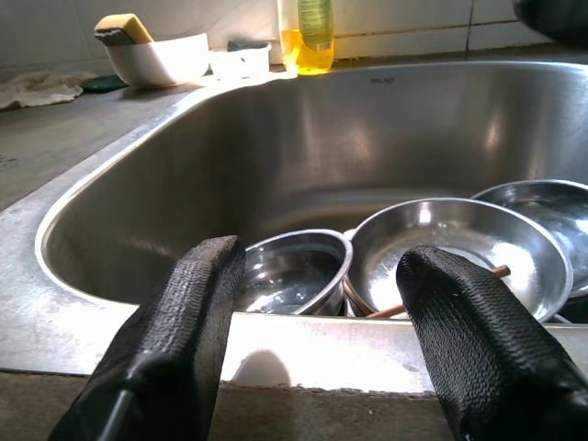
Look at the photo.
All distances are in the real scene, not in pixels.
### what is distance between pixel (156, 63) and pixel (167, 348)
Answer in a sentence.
A string stretched from pixel (156, 63) to pixel (167, 348) would measure 49.3 centimetres.

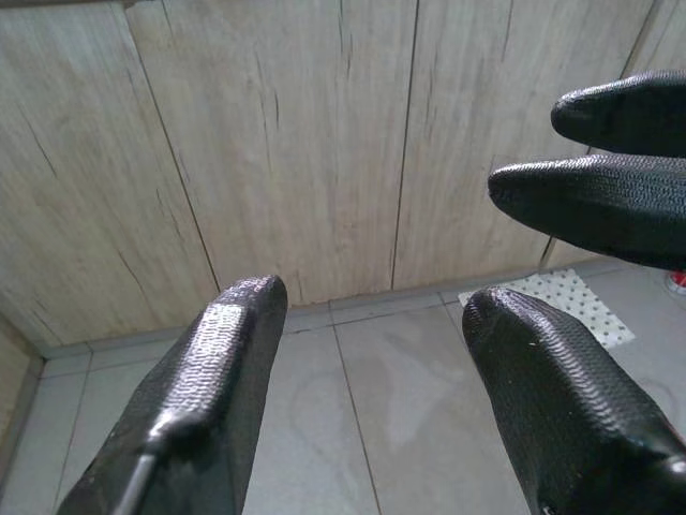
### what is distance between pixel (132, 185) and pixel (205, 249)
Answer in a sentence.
A string stretched from pixel (132, 185) to pixel (205, 249) would measure 19.0 centimetres.

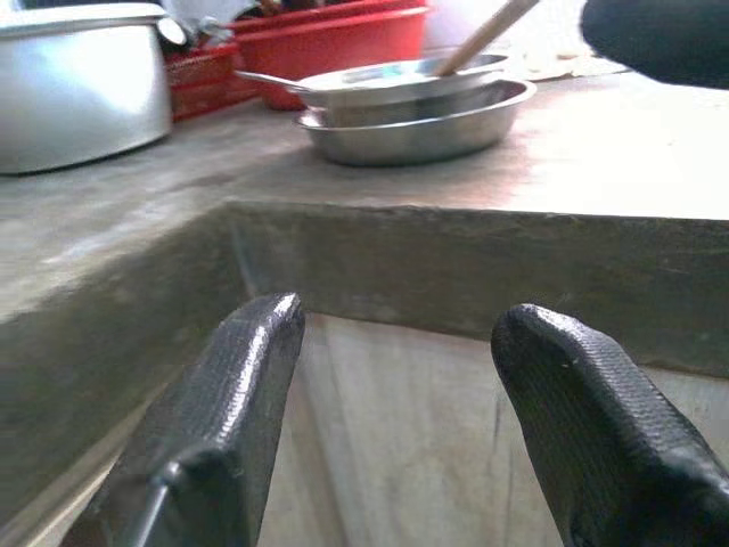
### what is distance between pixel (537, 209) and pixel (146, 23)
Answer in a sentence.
A string stretched from pixel (537, 209) to pixel (146, 23) would measure 42.6 centimetres.

